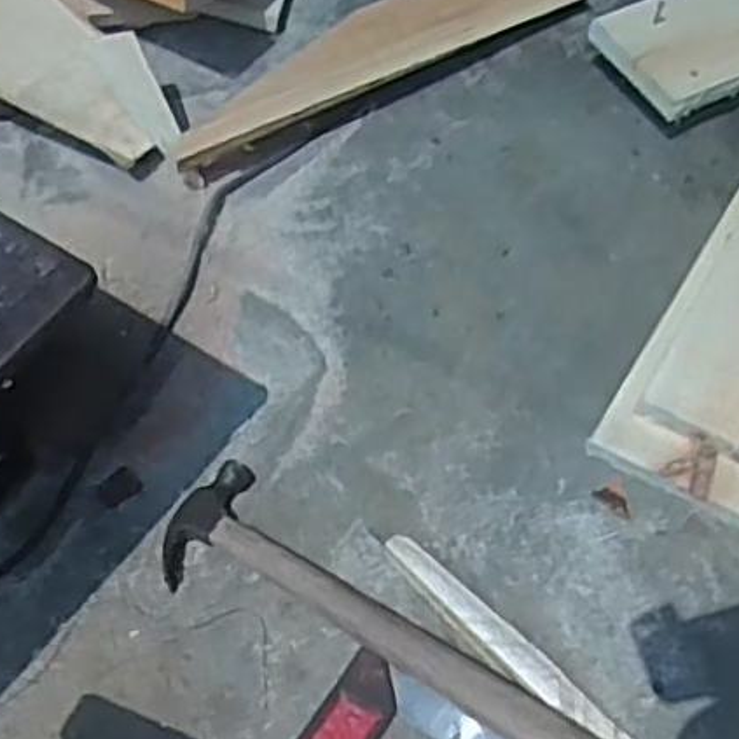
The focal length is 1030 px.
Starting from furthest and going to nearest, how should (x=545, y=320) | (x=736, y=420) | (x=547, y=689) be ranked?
(x=545, y=320)
(x=736, y=420)
(x=547, y=689)

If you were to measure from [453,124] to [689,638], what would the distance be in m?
0.494

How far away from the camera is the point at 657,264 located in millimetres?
847

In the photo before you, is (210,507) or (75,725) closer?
(75,725)

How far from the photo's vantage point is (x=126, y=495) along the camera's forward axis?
74.0 cm

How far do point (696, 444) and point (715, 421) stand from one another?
22 mm

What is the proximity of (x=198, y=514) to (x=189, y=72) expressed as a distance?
47.7 centimetres

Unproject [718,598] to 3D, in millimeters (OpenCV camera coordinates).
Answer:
(230, 152, 690)

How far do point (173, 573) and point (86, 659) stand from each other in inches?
3.20

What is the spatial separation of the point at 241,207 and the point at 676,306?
0.368 m

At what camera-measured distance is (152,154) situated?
0.905m

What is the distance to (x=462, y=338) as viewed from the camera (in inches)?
32.17

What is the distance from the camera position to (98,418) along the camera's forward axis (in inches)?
30.02

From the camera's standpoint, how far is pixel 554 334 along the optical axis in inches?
31.96

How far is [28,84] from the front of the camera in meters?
0.895

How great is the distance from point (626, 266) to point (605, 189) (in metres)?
0.085

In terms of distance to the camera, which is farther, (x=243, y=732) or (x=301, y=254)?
(x=301, y=254)

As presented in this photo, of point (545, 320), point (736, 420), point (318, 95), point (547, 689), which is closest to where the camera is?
point (547, 689)

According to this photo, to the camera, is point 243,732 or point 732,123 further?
point 732,123

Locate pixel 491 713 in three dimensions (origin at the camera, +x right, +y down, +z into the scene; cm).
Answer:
(7.3, 20.7, 61.6)

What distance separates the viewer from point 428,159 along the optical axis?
3.022 ft

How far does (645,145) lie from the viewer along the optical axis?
3.030 feet

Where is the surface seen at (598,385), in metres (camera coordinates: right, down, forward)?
(0.169, 0.013, 0.778)
